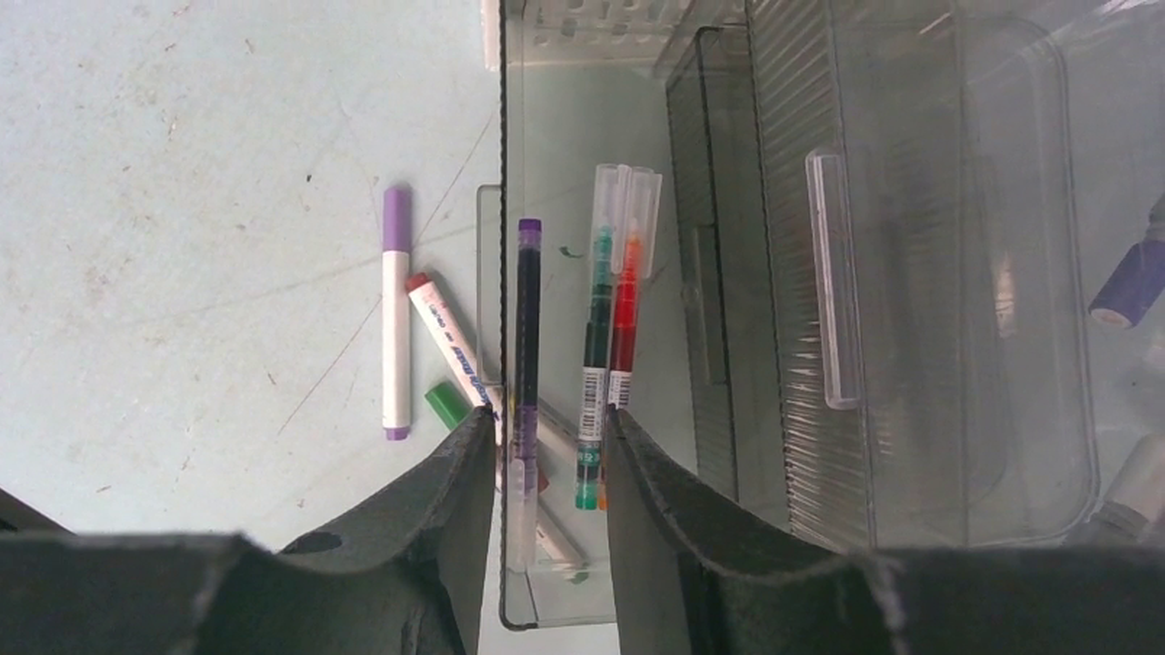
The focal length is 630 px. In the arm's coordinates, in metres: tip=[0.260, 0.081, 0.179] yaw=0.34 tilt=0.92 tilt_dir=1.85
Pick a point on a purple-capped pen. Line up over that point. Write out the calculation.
Purple-capped pen: at (528, 332)
Where the gripper would land: (531, 400)
Offset right in the image: about -0.001 m
Offset up in the image: about 0.025 m
Image right, in the arm's axes = (cos(yaw), sin(yaw)) = (cos(0.34), sin(0.34)) = (0.943, 0.333)
Image up, in the arm's axes = (-sin(yaw), cos(yaw)) = (-0.333, 0.943)
Move = offset right * image right + offset up * image up = -0.001 * (0.943, 0.333) + 0.025 * (-0.333, 0.943) = (-0.009, 0.023) m
New position = tip + move = (0.260, 0.081) + (-0.009, 0.023) = (0.251, 0.104) m
Distance to move = sqrt((-0.009)^2 + 0.023^2) = 0.025 m
Already lined up (within 0.02 m)? 0.025 >= 0.02, so no
